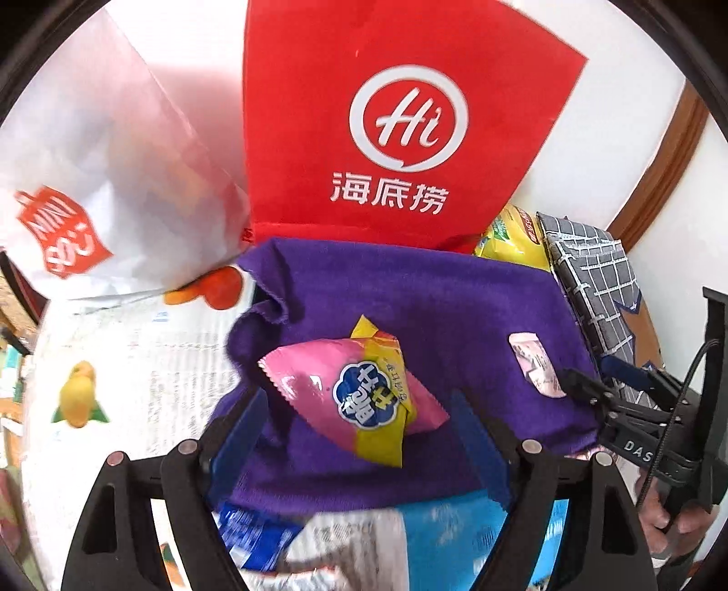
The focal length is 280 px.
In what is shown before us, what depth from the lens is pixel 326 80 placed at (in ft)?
0.41

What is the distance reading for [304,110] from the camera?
0.465ft

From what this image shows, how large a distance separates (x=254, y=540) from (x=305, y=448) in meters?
0.08

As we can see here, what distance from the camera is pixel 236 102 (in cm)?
19.7

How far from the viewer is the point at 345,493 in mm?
142

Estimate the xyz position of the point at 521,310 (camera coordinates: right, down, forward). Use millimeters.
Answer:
(186, -6, 284)

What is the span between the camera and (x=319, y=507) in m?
0.13

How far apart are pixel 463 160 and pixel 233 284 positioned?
0.23m

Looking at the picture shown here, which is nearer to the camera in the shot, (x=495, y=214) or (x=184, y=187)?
(x=184, y=187)

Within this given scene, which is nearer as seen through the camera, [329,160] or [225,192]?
[329,160]

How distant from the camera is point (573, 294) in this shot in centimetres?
26.8

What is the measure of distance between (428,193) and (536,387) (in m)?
0.20

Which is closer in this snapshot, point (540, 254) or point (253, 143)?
point (253, 143)

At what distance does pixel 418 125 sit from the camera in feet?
0.52

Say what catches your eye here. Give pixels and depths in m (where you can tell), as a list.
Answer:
- purple cloth (432,328): 0.251 m
- white plastic bag (100,181)

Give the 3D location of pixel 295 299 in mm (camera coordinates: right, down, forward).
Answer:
(-55, -14, 238)

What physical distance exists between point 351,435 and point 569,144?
0.47m

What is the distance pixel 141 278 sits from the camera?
18.2 cm
